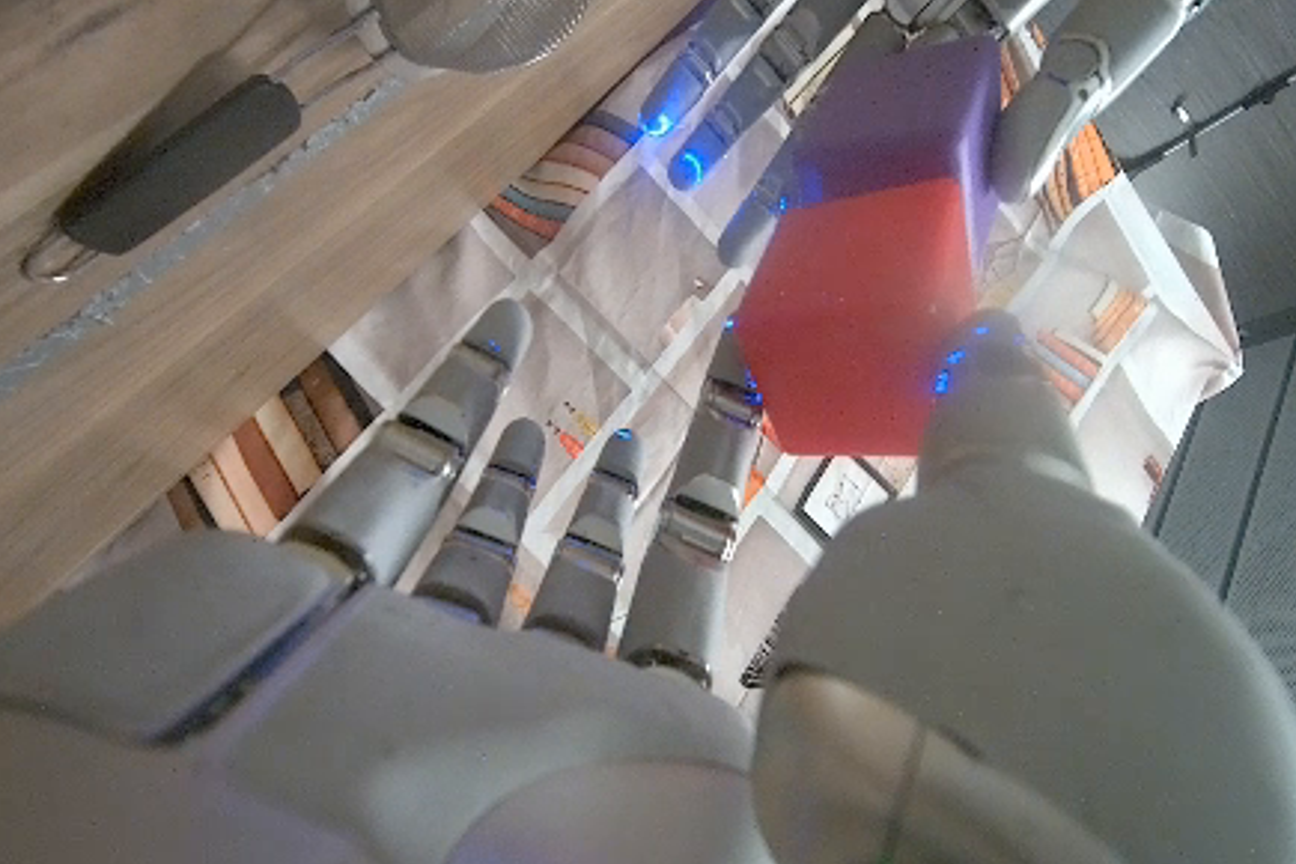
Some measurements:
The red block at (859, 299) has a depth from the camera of 12 cm.
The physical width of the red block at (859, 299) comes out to 4 cm.
